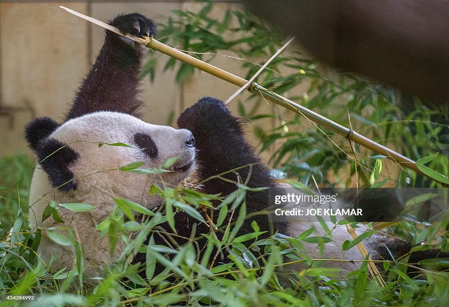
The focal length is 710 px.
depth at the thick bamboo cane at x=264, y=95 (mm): 1643
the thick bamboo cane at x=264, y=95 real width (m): 0.019
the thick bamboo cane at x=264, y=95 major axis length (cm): 96.0
